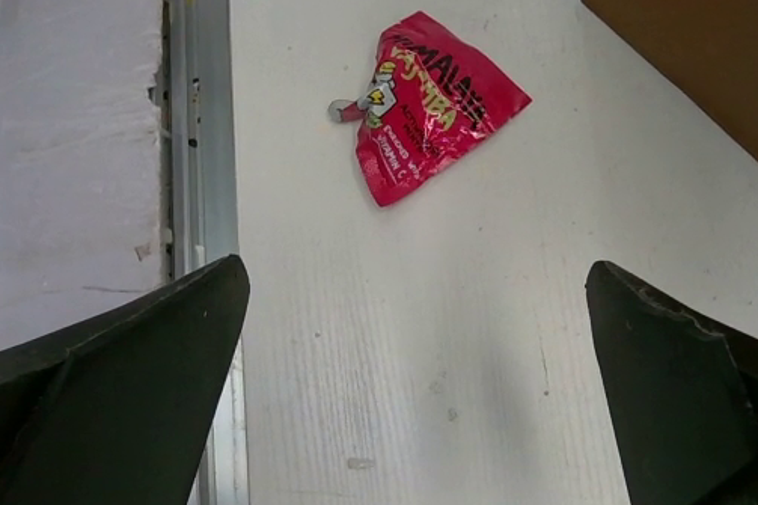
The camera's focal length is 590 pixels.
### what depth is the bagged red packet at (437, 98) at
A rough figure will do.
Around 0.32 m.

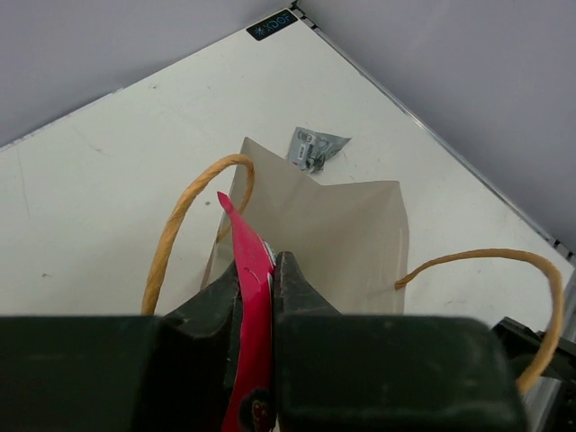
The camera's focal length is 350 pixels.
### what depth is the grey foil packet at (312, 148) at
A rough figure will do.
Around 0.55 m.

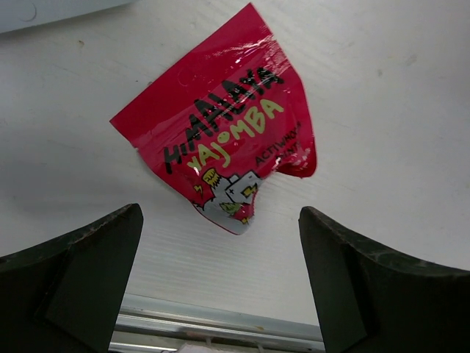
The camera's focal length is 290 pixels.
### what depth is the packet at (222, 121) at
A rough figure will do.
Around 0.14 m.

